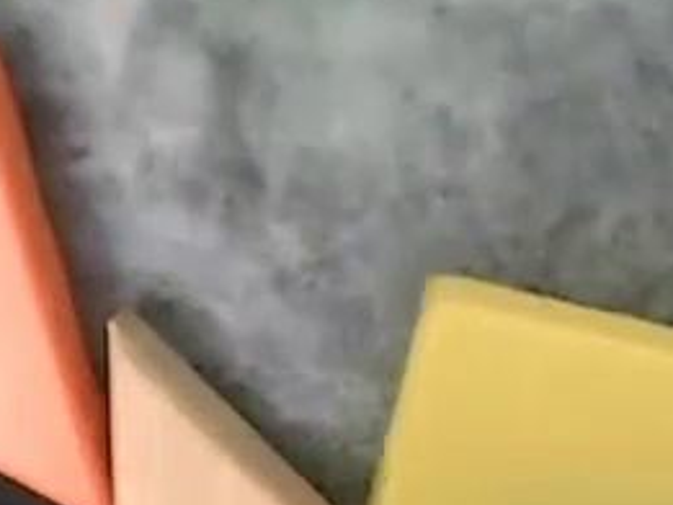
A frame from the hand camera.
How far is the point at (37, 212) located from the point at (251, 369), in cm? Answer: 2.6 cm
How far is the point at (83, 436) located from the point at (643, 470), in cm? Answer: 5.7 cm
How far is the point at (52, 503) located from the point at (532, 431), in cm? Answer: 5.4 cm
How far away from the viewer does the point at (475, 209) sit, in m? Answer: 0.113 m
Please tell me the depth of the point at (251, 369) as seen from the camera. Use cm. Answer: 12.2 cm
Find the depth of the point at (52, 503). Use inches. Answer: 5.1 in
